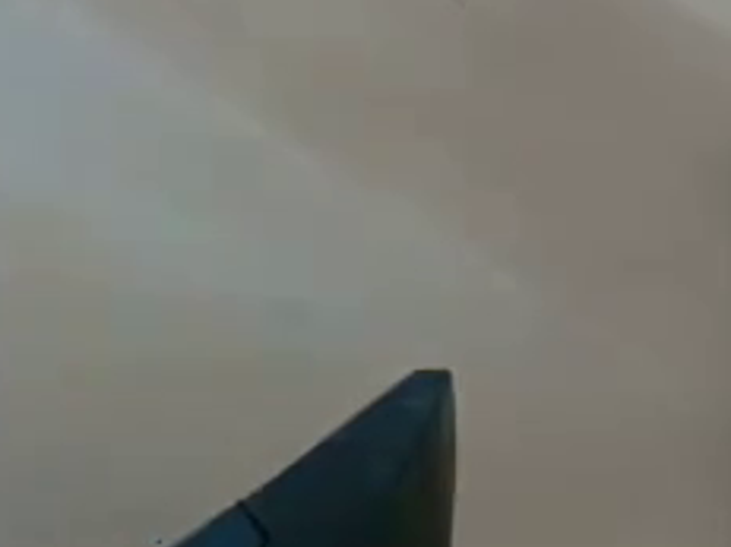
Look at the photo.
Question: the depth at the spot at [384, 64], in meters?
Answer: around 0.142 meters

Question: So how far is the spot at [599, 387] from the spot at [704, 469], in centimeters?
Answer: around 1.8 centimeters

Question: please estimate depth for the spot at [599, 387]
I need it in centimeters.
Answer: around 13.6 centimeters

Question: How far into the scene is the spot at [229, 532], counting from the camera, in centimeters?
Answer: around 7.3 centimeters

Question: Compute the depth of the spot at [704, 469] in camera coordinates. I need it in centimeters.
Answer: around 13.3 centimeters

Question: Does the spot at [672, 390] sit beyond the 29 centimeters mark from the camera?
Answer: no

